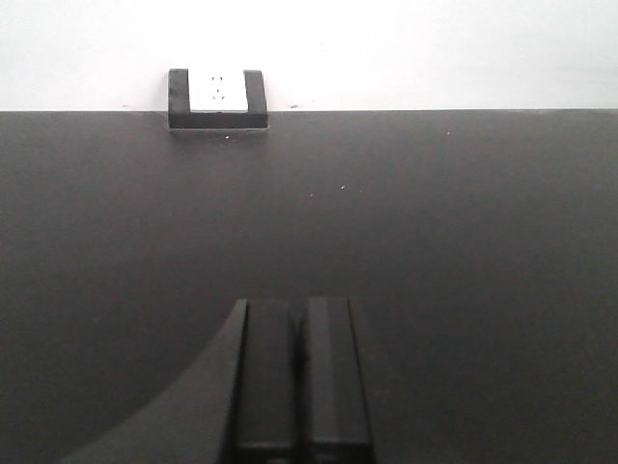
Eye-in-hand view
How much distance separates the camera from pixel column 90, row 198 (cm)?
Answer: 50.6 cm
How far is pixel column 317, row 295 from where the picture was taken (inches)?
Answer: 14.9 in
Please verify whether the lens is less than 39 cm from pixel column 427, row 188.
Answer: no
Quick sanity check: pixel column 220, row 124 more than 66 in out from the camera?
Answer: no
